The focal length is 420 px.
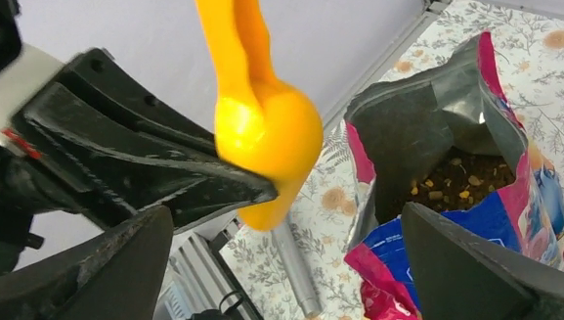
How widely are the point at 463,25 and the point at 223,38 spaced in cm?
75.2

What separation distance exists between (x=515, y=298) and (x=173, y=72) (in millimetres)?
701

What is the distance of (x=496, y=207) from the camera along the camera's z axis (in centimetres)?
27.7

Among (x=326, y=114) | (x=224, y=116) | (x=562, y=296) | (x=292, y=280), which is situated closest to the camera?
(x=562, y=296)

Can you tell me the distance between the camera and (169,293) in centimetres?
84.1

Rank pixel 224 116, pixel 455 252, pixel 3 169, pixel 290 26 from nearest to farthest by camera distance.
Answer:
pixel 455 252, pixel 224 116, pixel 3 169, pixel 290 26

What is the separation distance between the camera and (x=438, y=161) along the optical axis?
494mm

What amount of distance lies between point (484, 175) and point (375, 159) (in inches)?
5.14

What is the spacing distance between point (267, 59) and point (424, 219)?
107mm

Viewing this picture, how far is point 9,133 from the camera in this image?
20.1 centimetres

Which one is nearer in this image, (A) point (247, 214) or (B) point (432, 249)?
(B) point (432, 249)

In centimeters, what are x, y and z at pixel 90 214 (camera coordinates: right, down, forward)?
(-10.5, 3.0, 23.3)

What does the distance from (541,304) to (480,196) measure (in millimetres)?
446

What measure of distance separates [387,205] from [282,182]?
1.108 feet

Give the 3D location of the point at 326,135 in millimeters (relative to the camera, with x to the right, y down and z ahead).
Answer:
(90, -49, 849)

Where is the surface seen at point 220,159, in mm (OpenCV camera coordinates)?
(-31, 0, 216)

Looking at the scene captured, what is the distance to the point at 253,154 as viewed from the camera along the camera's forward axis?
0.208 m

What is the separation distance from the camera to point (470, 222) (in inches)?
11.09

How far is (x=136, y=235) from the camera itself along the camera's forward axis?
0.116 metres

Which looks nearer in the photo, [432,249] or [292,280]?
[432,249]

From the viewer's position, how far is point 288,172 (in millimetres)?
217

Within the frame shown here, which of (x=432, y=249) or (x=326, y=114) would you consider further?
(x=326, y=114)

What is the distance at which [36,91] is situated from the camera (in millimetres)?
211
